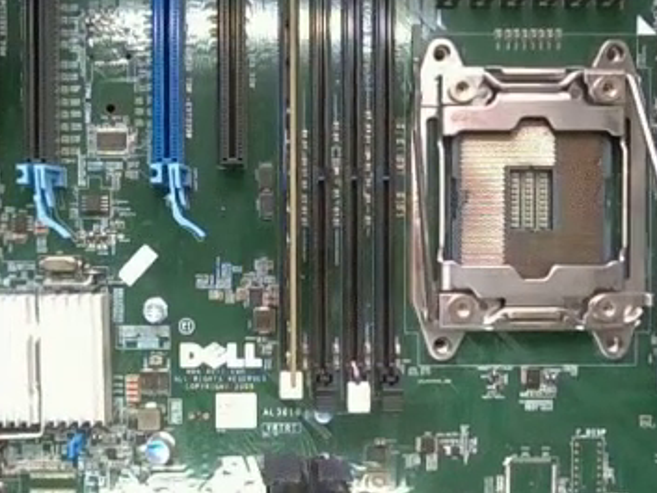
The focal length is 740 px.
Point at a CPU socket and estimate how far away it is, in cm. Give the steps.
Position in the image: (529, 155)
Edges: (528, 68), (531, 331)
Size in pixels = sqrt((531 - 528)^2 + (331 - 68)^2) = 263 px
Real size ≈ 8.4 cm
Depth = focal length * real size / size in pixels = 740 * 8.4 / 263 = 23.6 cm
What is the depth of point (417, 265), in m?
0.236
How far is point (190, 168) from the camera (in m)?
0.238
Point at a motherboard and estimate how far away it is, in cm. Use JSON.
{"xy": [386, 155], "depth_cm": 23.6}
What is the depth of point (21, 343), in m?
0.229
